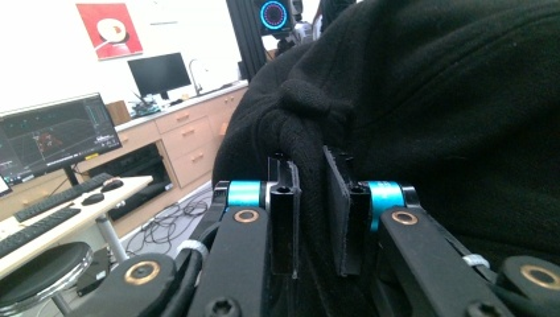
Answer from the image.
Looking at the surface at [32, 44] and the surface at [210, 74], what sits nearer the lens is the surface at [32, 44].
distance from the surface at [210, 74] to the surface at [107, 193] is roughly 8.0 ft
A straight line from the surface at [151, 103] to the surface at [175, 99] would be 1.4 ft long.
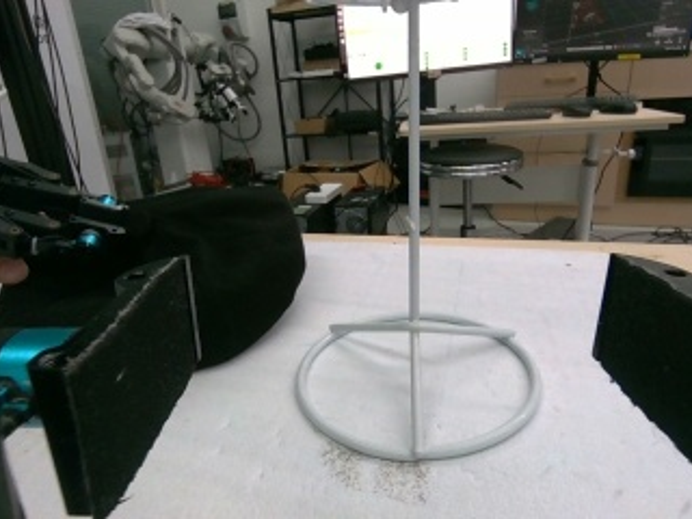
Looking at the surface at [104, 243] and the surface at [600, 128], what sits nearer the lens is the surface at [104, 243].
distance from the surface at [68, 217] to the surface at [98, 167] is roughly 7.2 ft
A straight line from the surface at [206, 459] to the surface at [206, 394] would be 0.2 ft long.
